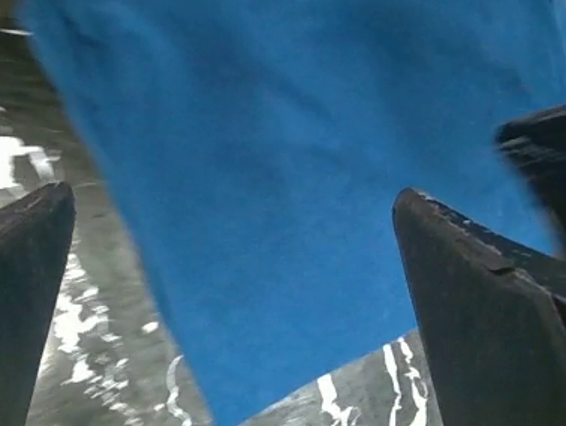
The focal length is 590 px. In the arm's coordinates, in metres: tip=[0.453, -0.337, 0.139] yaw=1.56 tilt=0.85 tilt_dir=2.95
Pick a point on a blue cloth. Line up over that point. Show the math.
Blue cloth: pixel (285, 63)
Where the gripper would land: (185, 165)
Gap right in the image: about 0.043 m
Gap up in the image: about 0.043 m
Image right, in the arm's axes = (cos(yaw), sin(yaw)) = (cos(1.56), sin(1.56)) = (0.011, 1.000)
Image up, in the arm's axes = (-sin(yaw), cos(yaw)) = (-1.000, 0.011)
Move = gap right * image right + gap up * image up = 0.043 * (0.011, 1.000) + 0.043 * (-1.000, 0.011) = (-0.043, 0.043) m
Target = tip + move = (0.453, -0.337) + (-0.043, 0.043) = (0.410, -0.294) m
Length of the move = sqrt((-0.043)^2 + 0.043^2) = 0.061 m
Already lined up (within 0.02 m)? 0.061 >= 0.02, so no
